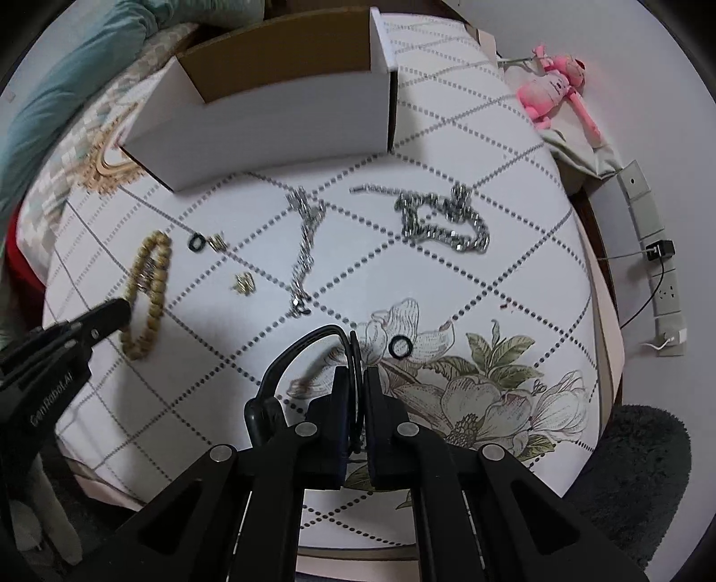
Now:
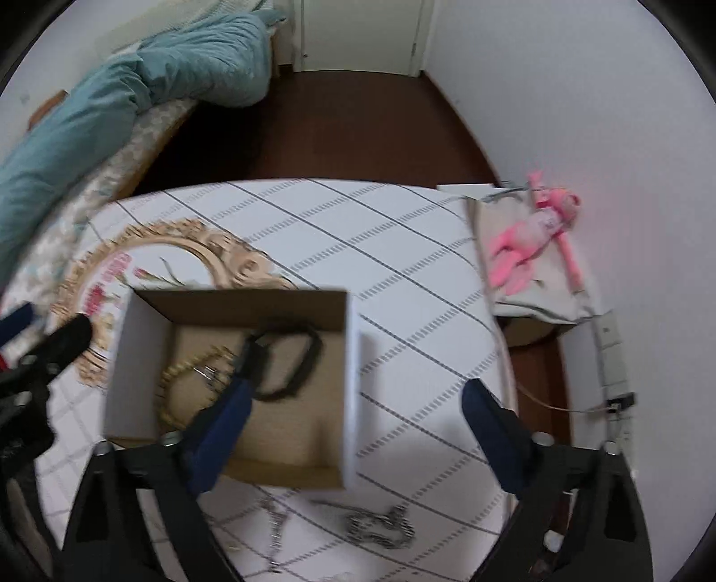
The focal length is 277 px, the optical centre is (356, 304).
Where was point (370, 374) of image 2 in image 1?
[400, 88]
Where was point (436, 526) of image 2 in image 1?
[512, 228]
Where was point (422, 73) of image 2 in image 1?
out of view
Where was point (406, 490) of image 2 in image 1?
[462, 176]
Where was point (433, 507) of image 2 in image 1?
[500, 200]
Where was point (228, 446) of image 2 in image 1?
on the gripper
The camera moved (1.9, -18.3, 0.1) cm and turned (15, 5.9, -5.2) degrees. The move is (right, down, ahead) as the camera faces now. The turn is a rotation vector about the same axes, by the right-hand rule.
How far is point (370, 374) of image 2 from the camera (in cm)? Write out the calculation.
In image 1: (400, 88)
Lens distortion: too large to triangulate
Estimated depth ≈ 22.1 cm
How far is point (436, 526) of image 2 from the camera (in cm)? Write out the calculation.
In image 1: (512, 228)
Lens distortion: too large to triangulate
Estimated depth ≈ 16.8 cm
